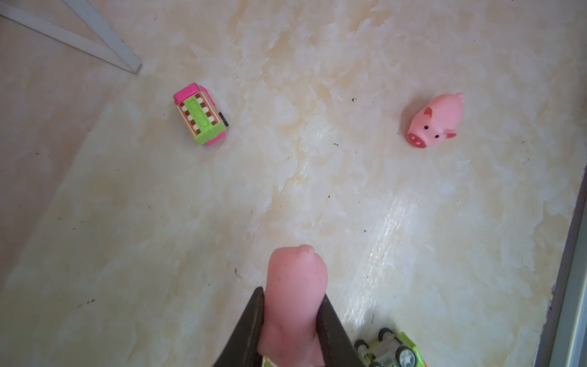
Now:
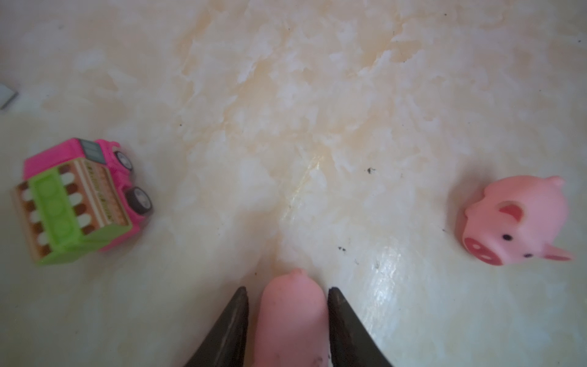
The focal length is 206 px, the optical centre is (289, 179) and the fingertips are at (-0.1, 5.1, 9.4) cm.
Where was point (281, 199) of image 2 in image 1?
[300, 118]
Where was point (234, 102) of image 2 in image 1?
[267, 61]
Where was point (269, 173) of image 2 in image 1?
[292, 104]
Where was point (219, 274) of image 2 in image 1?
[268, 159]
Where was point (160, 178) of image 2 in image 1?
[230, 108]
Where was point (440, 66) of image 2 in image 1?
[404, 27]
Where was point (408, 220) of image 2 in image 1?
[376, 128]
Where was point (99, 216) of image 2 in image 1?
[217, 117]
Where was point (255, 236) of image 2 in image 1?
[286, 139]
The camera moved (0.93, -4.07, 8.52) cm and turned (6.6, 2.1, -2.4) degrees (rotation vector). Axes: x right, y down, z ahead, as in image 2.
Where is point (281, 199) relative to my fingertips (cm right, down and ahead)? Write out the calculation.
Same point in image 1: (300, 118)
Lens distortion: small, but non-square pixels can throw off triangulation
Depth by eye: about 11.3 cm
Right of the camera = (x - centre x) * depth / focal length = (281 - 289) * 11.3 / 206 = -0.4 cm
Down from the camera = (y - centre y) * depth / focal length = (199 - 179) * 11.3 / 206 = 1.1 cm
Offset = (right, down, depth) - fingertips = (-0.4, 1.1, 11.3) - (-0.1, 5.1, 9.4) = (-0.3, -4.0, 1.9) cm
Between the fingers? no
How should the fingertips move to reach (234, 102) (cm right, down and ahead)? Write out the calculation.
Same point in image 1: (267, 61)
Lens distortion: small
Without the rotation = (267, 61) rotated by (-6.6, -2.1, 2.4) degrees = (265, 89)
Parallax in x = 265 - 234 = 31 px
Pixels from centre = 265 - 289 = -24 px
Depth = (focal length * move right - pixels from centre * move ahead) / parallax = (206 * 0.93 - (-24) * 8.52) / 31 = (191.58 - (-204.48)) / 31 = 396.06 / 31 = 12.8 cm
Right of the camera: about -3.4 cm
Down from the camera: about -4.4 cm
Offset = (right, down, depth) - fingertips = (-3.4, -4.4, 12.8) - (-0.1, 5.1, 9.4) = (-3.3, -9.5, 3.4) cm
Between the fingers? no
